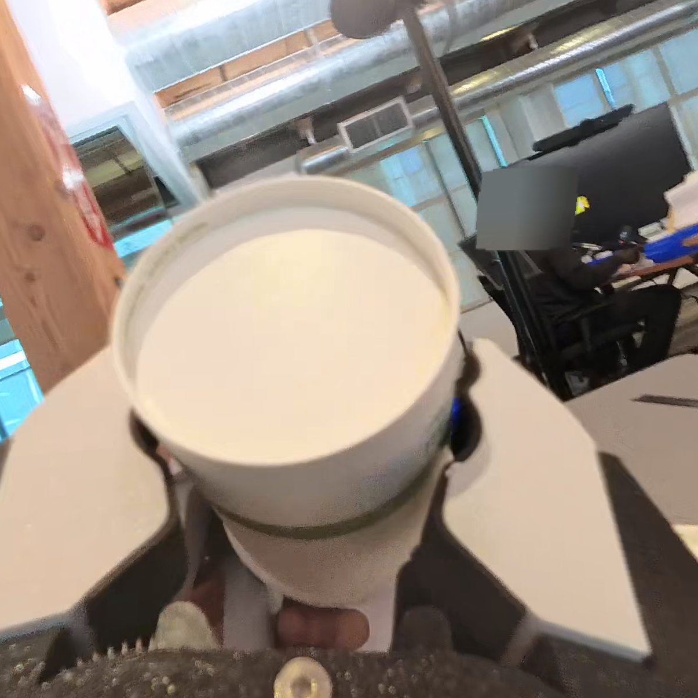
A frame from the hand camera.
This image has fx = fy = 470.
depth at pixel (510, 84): 490.5 centimeters.
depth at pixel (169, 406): 7.9 centimeters.
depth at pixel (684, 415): 61.7 centimeters.
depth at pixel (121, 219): 386.2 centimeters.
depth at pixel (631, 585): 6.7 centimeters.
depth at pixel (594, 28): 497.9 centimeters.
